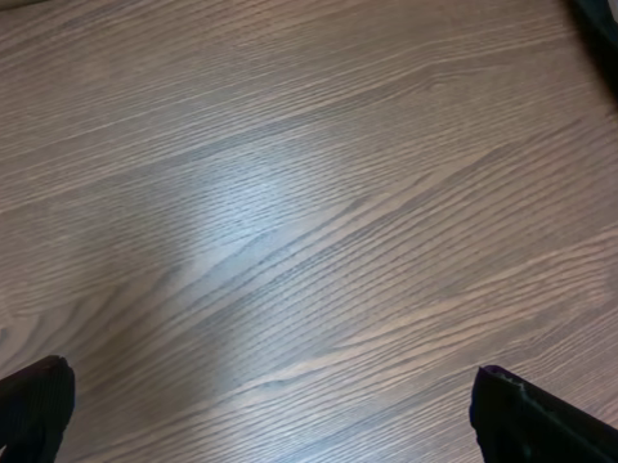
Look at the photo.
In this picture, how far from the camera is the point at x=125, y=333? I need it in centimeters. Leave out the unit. 34.2
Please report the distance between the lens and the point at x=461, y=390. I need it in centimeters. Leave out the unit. 41.7
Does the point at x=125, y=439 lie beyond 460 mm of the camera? no
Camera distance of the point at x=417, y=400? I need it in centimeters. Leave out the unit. 40.5
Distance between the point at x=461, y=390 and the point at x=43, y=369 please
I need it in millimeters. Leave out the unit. 412
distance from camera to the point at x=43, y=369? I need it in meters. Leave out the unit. 0.080
